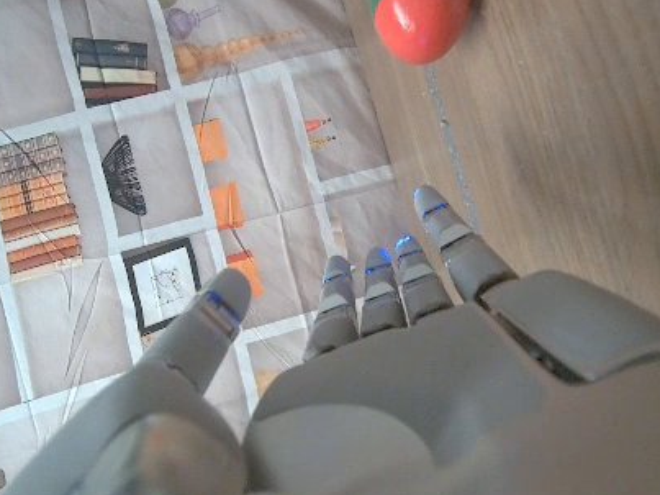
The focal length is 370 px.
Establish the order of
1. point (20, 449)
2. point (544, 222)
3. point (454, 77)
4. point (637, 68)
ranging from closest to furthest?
point (637, 68) < point (544, 222) < point (454, 77) < point (20, 449)

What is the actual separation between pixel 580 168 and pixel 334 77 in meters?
0.460

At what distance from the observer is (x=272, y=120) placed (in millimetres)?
554

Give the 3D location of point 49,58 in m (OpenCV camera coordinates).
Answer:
(-0.404, -0.254, 0.574)

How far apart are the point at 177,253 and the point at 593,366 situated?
55.4 centimetres

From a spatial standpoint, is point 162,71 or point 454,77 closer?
point 454,77

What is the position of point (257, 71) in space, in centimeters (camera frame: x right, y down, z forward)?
(-10.4, -24.2, 55.8)

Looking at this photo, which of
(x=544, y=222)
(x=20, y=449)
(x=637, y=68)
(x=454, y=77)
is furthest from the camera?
(x=20, y=449)

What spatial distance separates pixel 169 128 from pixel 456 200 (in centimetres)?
43.8

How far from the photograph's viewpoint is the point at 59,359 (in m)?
0.544

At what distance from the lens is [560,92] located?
0.152 meters

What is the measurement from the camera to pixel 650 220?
0.124 meters

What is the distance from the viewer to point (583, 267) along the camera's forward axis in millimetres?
169

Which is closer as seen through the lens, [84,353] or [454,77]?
[454,77]

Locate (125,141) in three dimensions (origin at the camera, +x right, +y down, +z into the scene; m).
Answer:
(-0.293, -0.141, 0.561)

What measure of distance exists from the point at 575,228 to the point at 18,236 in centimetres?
67.7

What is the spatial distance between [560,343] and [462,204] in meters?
0.259

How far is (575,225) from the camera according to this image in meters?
0.168

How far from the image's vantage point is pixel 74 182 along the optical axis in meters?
0.561

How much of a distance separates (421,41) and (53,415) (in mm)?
629

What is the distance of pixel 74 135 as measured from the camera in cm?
56.5

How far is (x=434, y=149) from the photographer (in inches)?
13.33

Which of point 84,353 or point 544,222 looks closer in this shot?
point 544,222
